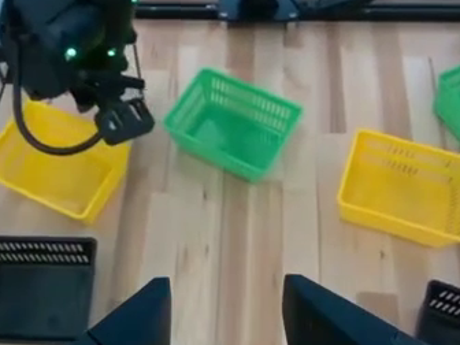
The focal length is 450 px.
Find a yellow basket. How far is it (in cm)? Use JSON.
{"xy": [410, 189], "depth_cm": 57.7}
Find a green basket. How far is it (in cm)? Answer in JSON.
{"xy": [230, 123], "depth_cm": 63.9}
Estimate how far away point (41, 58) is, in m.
0.355
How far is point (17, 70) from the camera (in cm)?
36.3
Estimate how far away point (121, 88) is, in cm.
45.2
